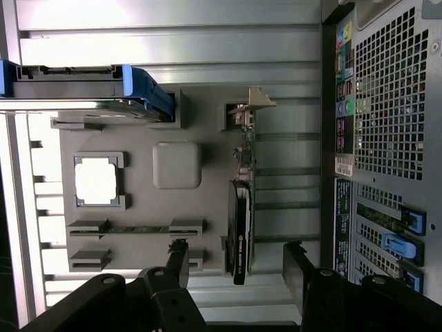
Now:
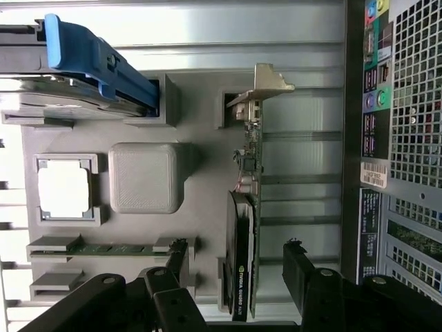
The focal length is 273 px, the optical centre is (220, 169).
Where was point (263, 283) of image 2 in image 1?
[258, 257]
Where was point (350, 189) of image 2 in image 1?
[327, 179]
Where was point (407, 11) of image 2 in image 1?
[362, 43]
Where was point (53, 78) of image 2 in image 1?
[121, 101]
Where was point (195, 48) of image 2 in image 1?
[201, 66]
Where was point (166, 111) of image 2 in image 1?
[181, 118]
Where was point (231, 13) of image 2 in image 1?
[230, 38]
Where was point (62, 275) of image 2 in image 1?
[92, 252]
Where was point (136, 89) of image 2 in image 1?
[162, 102]
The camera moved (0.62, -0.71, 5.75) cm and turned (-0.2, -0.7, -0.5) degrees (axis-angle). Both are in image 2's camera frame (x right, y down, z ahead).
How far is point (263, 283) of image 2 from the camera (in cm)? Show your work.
Match in image 1: (258, 257)
Lens distortion: small
Corrected for the turn = (258, 257) rotated by (0.2, 0.7, 0.5) degrees = (261, 256)
Shift in y = 256 − 283 = -27 px
Pixels from centre = 256 − 169 = 87 px
Depth = (focal length × move down − pixels from centre × move ahead) / shift = (273 × (-0.71) − 87 × 5.75) / (-27) = (-193.83 − 500.25) / (-27) = -694.08 / (-27) = 25.7 cm
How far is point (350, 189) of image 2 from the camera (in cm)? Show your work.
Match in image 1: (327, 179)
Lens distortion: small
Corrected for the turn = (327, 179) rotated by (0.2, 0.7, 0.5) degrees = (331, 179)
Shift in x = 331 − 350 = -19 px
Pixels from centre = 331 − 220 = 111 px
Depth = (focal length × move right − pixels from centre × move ahead) / shift = (273 × 0.62 − 111 × 5.75) / (-19) = (169.26 − 638.25) / (-19) = -468.99 / (-19) = 24.7 cm
